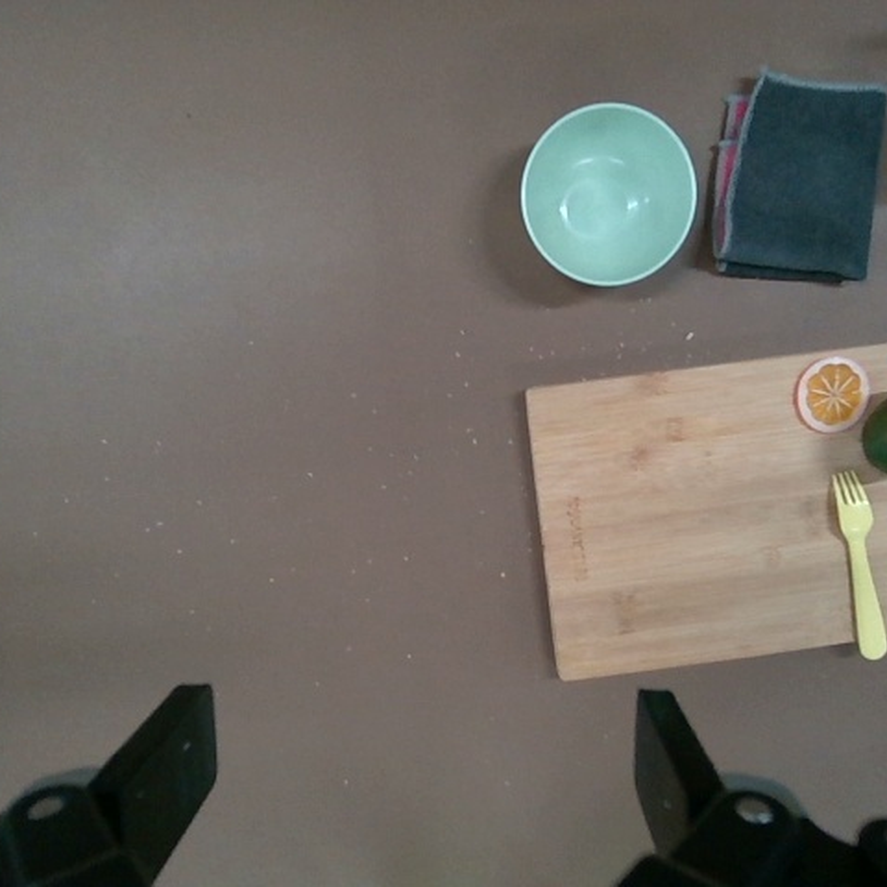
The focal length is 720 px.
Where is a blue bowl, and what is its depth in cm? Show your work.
Position in the image: (608, 189)
Endpoints: (608, 104), (608, 285)
Size in pixels = 285 - 104 = 181 px
Physical size ~ 12.0 cm
Distance = focal length * physical size / size in pixels = 720 * 12.0 / 181 = 47.7 cm
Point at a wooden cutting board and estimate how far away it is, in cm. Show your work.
Position in the image: (693, 546)
Endpoints: (735, 364), (772, 654)
Size in pixels = sqrt((772 - 735)**2 + (654 - 364)**2) = 292 px
Physical size ~ 23.8 cm
Distance = focal length * physical size / size in pixels = 720 * 23.8 / 292 = 58.7 cm
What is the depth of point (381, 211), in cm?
53.5
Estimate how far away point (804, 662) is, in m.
0.595
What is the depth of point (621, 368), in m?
0.556
